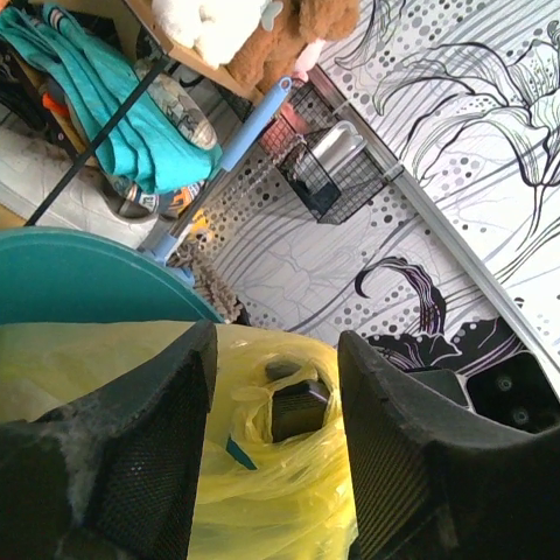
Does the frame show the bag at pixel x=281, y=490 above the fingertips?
no
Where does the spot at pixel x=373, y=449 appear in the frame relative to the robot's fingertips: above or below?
below
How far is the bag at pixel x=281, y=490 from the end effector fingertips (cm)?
5.5 cm
